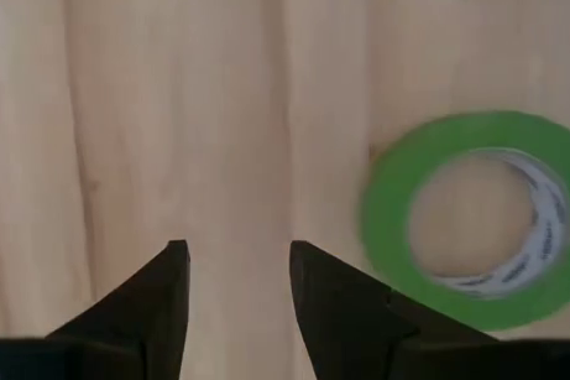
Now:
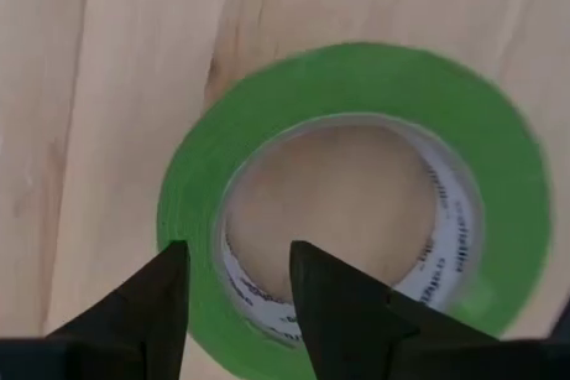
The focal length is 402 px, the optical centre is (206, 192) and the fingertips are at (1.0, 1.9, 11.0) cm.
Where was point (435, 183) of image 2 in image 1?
[529, 179]
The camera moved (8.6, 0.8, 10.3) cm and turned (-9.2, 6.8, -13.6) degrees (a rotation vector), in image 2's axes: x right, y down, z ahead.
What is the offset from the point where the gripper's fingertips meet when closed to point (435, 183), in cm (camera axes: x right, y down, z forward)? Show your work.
Same point in image 1: (529, 179)
Lens distortion: too large to triangulate
Depth by eye ≈ 13.4 cm
Right of the camera = (x - centre x) × depth / focal length = (435 - 206) × 13.4 / 402 = 7.6 cm
Down from the camera = (y - centre y) × depth / focal length = (183 - 192) × 13.4 / 402 = -0.3 cm
Offset = (right, down, depth) - fingertips = (7.6, -0.3, 13.4) - (1.0, 1.9, 11.0) = (6.6, -2.2, 2.4) cm
Would the fingertips close on that exact spot? no
